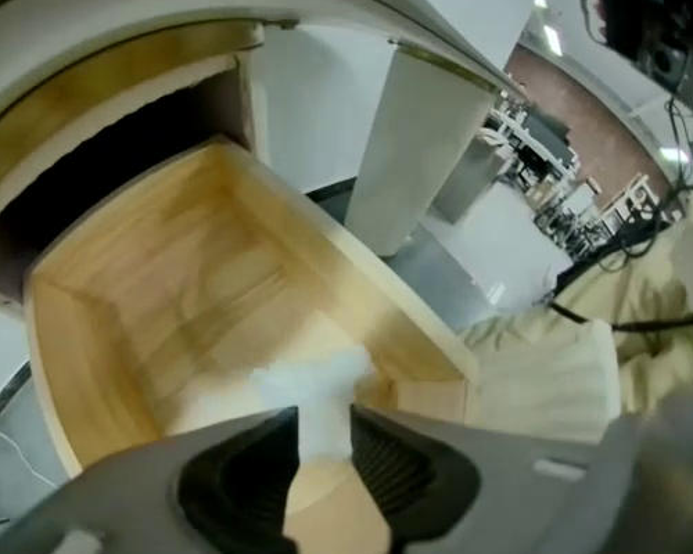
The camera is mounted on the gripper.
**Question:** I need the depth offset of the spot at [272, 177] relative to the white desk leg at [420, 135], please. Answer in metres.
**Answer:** -0.359 m

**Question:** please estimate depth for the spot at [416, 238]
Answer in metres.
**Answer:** 1.087 m

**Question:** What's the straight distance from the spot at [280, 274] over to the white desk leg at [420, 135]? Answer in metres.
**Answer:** 0.550 m

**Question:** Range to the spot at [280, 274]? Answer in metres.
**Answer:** 0.196 m

